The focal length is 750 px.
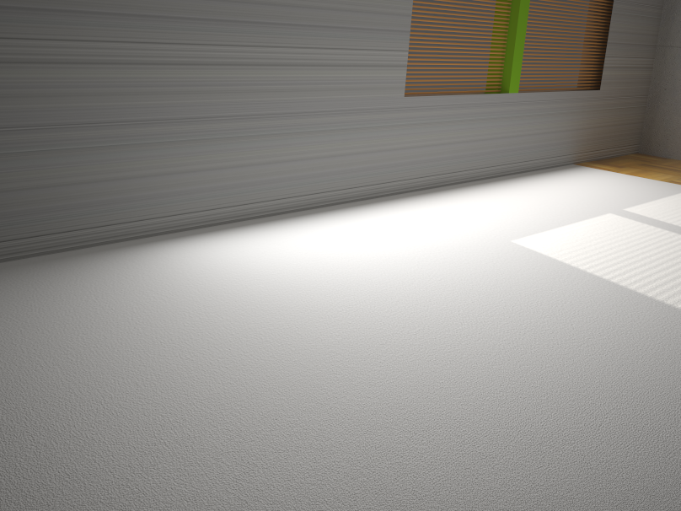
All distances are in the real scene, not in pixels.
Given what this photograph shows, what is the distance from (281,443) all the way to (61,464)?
1.84 feet

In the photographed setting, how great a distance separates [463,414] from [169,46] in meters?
2.27

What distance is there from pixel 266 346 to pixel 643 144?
629 centimetres

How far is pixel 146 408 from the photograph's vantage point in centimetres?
216

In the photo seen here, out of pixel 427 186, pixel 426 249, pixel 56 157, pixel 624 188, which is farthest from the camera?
pixel 624 188

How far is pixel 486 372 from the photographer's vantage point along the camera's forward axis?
8.42 feet

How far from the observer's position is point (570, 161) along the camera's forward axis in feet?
22.2

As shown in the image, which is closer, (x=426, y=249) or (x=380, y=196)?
(x=426, y=249)

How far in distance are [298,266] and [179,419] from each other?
56.6 inches

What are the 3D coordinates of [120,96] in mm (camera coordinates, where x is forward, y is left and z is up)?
(3408, 1031, 742)

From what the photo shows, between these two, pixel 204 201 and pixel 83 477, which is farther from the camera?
pixel 204 201

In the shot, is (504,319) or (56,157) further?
(56,157)

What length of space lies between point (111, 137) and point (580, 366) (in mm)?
2263

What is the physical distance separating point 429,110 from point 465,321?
247cm

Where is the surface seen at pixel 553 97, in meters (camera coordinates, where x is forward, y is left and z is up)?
(6.26, -1.79, 1.33)

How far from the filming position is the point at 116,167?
11.5 feet

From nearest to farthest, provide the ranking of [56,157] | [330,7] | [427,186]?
[56,157], [330,7], [427,186]

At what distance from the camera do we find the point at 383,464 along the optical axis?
199 cm

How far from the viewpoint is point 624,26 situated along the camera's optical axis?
686 cm

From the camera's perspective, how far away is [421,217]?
14.8 feet

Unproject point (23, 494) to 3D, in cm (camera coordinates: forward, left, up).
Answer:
(175, 74, -56)

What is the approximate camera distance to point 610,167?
680cm

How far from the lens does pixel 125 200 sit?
3578 mm
